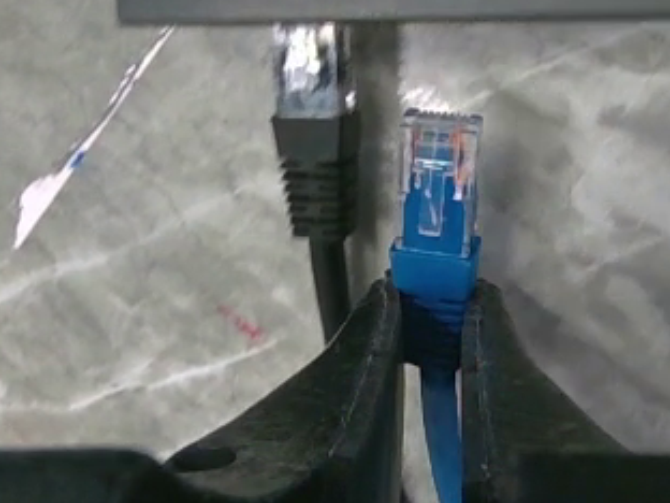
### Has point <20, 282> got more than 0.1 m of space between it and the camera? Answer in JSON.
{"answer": true}

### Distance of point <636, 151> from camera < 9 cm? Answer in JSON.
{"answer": false}

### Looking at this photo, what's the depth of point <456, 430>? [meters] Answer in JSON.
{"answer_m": 0.084}

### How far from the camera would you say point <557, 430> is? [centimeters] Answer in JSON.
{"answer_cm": 8.2}

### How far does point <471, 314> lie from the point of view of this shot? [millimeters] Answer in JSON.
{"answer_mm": 125}

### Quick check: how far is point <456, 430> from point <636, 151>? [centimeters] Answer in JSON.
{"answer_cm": 7.5}

